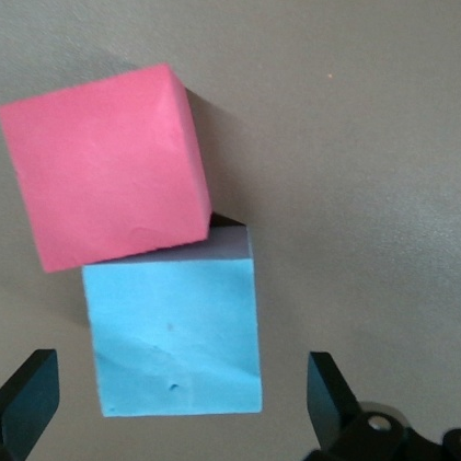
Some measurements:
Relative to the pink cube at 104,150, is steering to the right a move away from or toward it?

away from

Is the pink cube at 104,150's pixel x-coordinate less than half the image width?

yes

